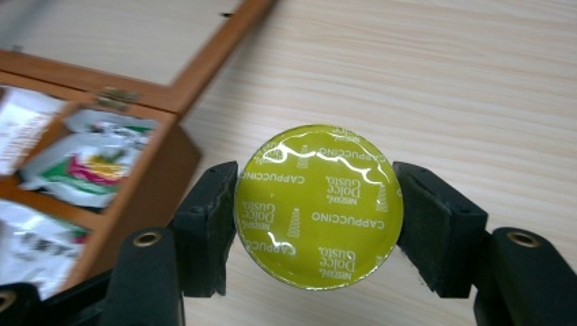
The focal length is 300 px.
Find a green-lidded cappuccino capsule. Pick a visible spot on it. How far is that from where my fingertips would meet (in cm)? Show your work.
Where the fingertips would meet: at (311, 185), depth ≈ 11.2 cm
Green-lidded cappuccino capsule: at (319, 203), depth ≈ 8.6 cm
Ahead = object depth - fingertip depth = 8.6 - 11.2 = -2.6 cm
Right of the fingertips ≈ 0.0 cm
Down from the fingertips ≈ 0.3 cm
Straight-line distance = sqrt(ahead^2 + right^2 + down^2) = sqrt((-2.6)^2 + 0.0^2 + 0.3^2) = 2.6 cm
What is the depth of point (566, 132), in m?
0.195
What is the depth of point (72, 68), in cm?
19.4
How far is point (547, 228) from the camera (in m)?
0.168
